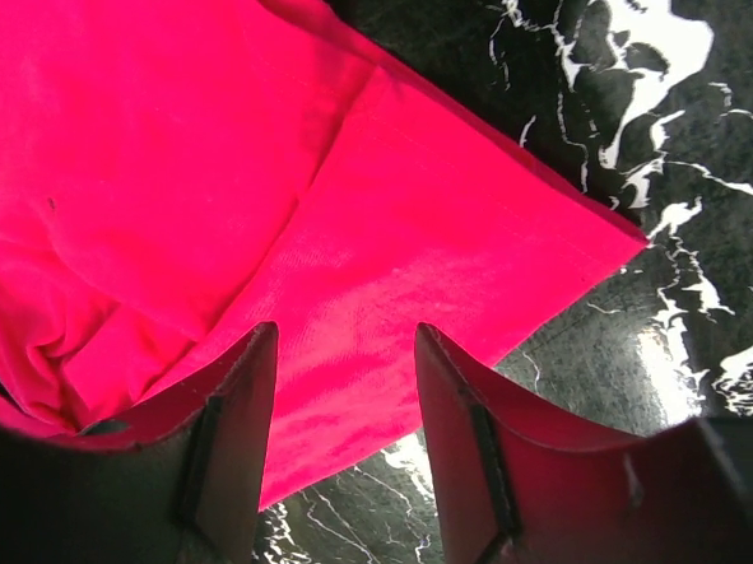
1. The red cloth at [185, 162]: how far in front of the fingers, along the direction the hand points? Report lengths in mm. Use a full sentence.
Looking down the gripper's axis, the fingertips are behind the red cloth at [185, 162] by 90 millimetres.
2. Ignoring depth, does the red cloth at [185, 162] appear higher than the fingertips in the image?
Yes.
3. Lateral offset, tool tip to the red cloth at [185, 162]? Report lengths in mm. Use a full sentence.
The lateral move that lines the hand up with the red cloth at [185, 162] is 68 millimetres to the left.
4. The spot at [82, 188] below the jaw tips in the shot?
No.
